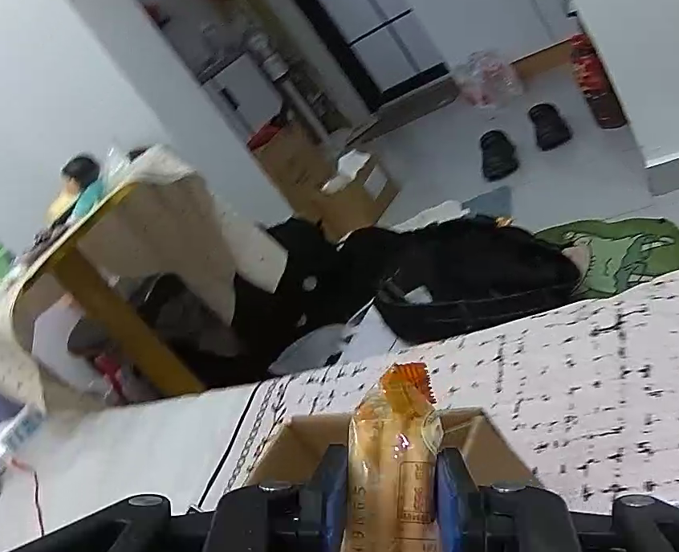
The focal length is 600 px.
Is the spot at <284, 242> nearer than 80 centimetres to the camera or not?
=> no
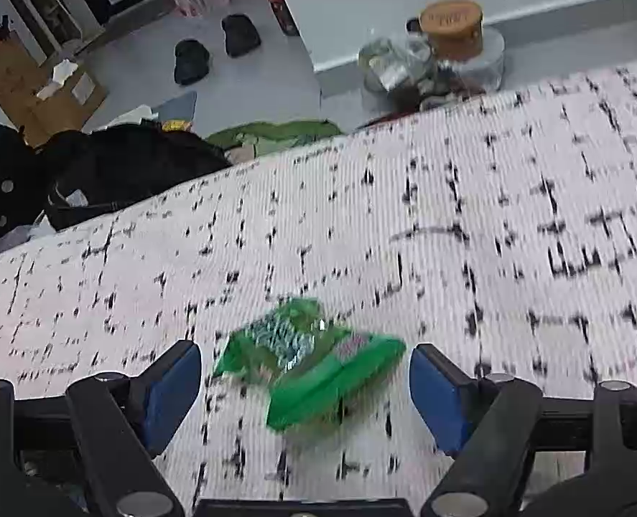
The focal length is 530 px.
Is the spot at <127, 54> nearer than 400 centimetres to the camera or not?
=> yes
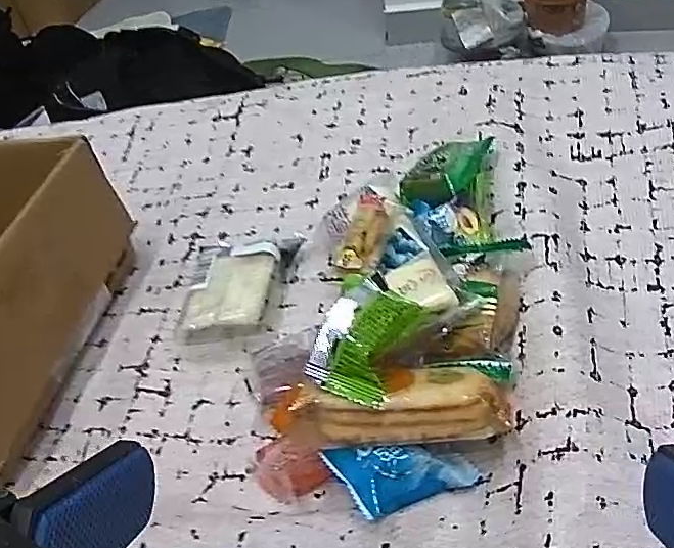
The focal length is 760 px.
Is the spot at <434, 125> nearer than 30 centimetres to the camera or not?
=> no
